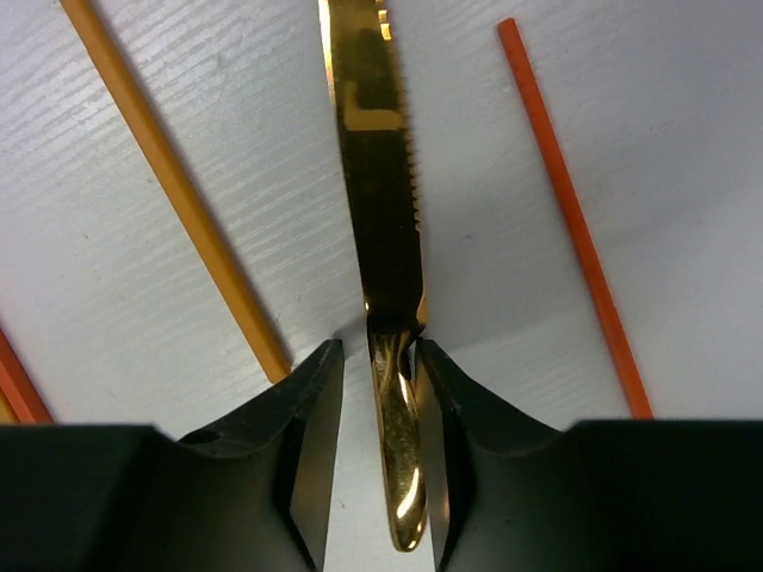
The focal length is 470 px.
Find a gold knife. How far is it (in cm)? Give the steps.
Pixel: (379, 179)
Endpoints: (361, 276), (423, 267)
Apparent size = sqrt((423 - 361)^2 + (276 - 267)^2) = 63 px
True size: about 1.8 cm
Depth = focal length * true size / apparent size = 470 * 1.8 / 63 = 13.4 cm
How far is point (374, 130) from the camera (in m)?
0.119
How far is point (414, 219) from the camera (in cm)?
12.8
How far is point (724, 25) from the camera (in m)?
0.108
